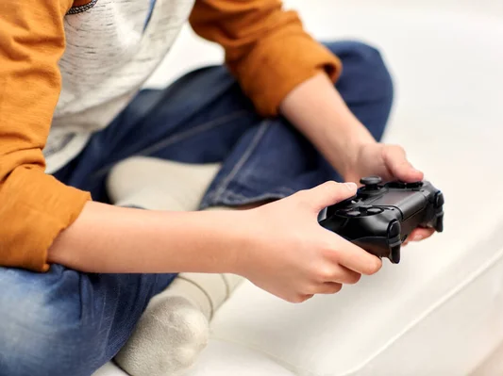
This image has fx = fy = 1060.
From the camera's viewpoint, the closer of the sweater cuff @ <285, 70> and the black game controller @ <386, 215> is the black game controller.
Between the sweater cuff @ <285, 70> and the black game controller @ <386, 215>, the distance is 39.2 centimetres.
